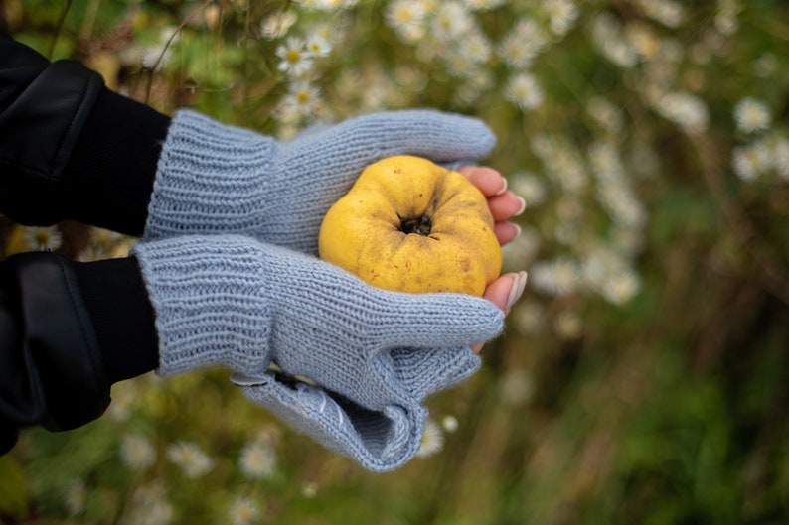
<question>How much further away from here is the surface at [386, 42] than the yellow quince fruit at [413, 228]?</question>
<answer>137 mm</answer>
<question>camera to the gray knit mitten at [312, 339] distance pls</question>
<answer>411 mm</answer>
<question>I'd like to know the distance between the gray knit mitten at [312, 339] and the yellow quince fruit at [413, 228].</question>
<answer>81 mm</answer>
